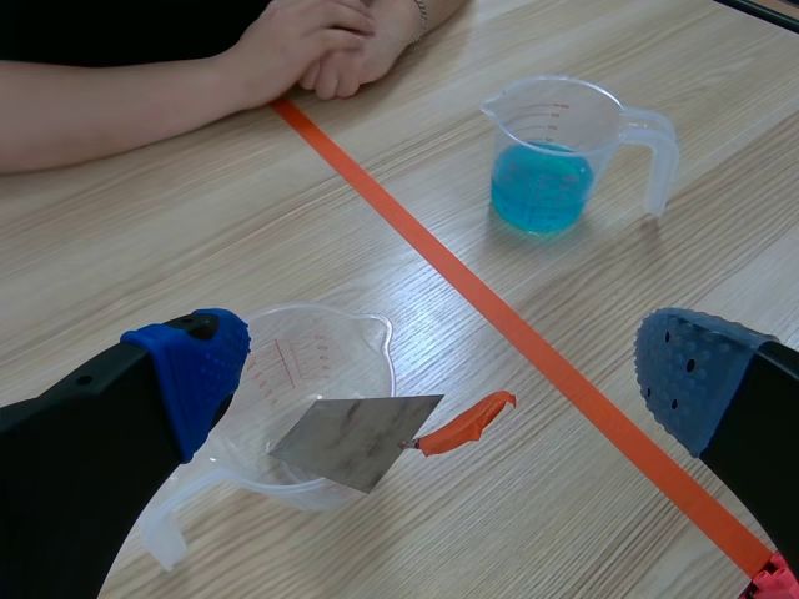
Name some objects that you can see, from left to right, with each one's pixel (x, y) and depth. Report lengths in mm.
empty clear measuring cup: [301, 355], 269 mm
empty clear measuring cup: [556, 136], 393 mm
orange tape strip: [700, 507], 272 mm

